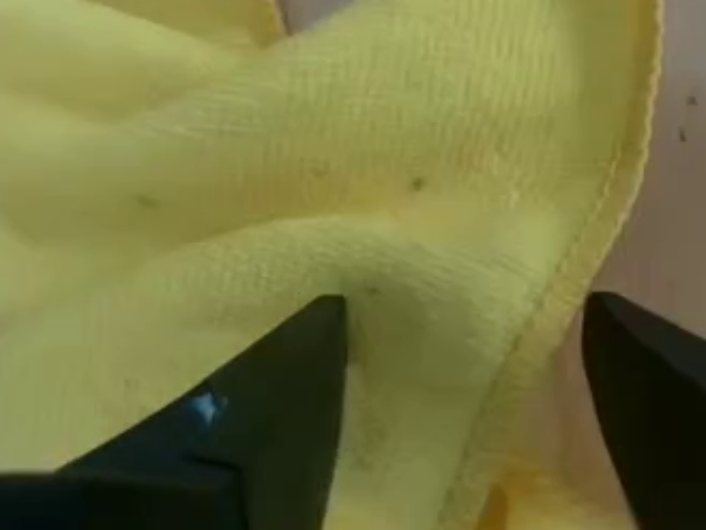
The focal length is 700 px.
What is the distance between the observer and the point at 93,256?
0.419ft

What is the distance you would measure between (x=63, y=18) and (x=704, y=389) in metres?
0.118

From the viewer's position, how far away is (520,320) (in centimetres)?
10.0

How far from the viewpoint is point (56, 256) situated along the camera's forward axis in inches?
5.11

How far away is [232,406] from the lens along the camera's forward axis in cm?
7.0

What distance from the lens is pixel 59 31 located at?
12.5 cm

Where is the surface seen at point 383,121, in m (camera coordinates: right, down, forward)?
(0.005, -0.022, 0.106)

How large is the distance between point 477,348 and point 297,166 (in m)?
0.040

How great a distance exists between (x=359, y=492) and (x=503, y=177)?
0.054 meters

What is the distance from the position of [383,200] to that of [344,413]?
0.034m

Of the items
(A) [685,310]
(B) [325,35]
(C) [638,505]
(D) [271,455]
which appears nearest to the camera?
(D) [271,455]

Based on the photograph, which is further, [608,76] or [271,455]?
[608,76]

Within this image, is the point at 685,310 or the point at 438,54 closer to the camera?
the point at 438,54

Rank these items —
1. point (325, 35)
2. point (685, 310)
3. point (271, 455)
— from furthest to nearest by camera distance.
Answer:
point (685, 310) → point (325, 35) → point (271, 455)

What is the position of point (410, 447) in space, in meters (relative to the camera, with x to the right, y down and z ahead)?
(0.009, 0.028, 0.111)

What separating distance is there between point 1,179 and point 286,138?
0.056 metres

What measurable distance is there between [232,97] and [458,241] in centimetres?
4.3

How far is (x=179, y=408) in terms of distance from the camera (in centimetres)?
7.0

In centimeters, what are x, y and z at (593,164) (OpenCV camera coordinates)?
(3.6, -1.5, 10.2)

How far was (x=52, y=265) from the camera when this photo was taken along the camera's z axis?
130 millimetres

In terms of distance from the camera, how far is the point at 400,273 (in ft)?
0.345

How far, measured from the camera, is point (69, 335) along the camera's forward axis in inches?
4.82

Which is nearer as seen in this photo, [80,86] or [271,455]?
[271,455]
